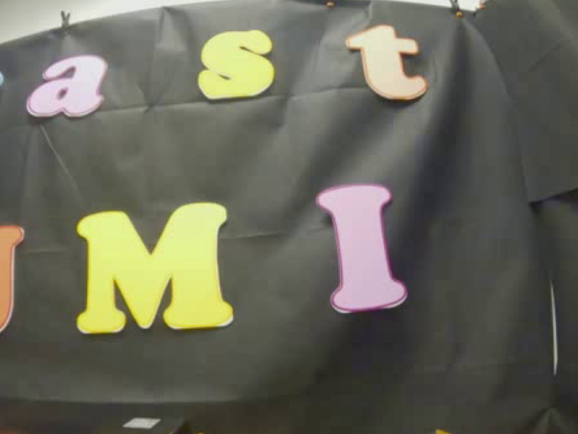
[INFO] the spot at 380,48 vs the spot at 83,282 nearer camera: spot at 83,282
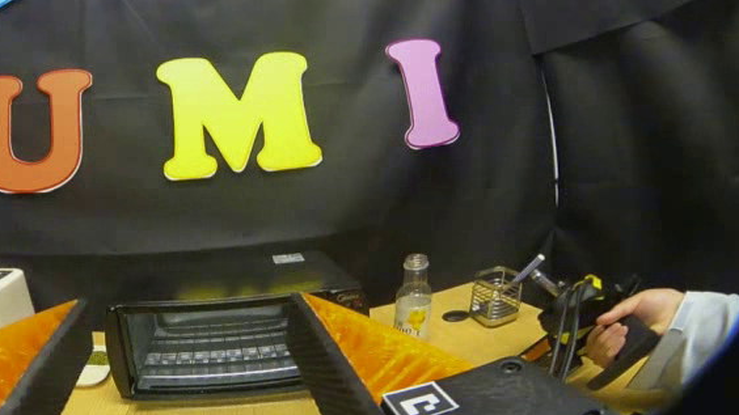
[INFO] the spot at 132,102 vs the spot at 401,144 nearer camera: spot at 132,102
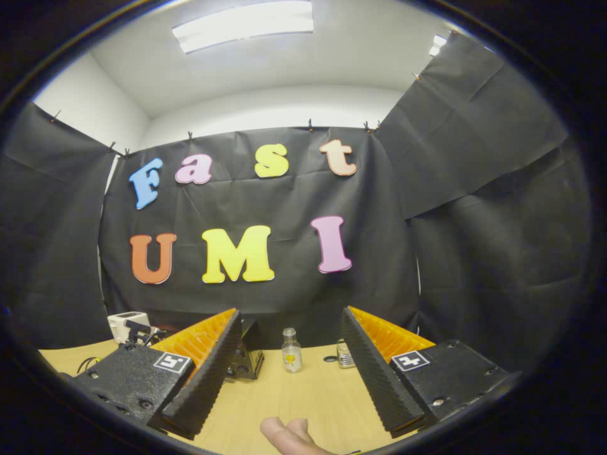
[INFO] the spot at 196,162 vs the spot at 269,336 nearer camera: spot at 269,336
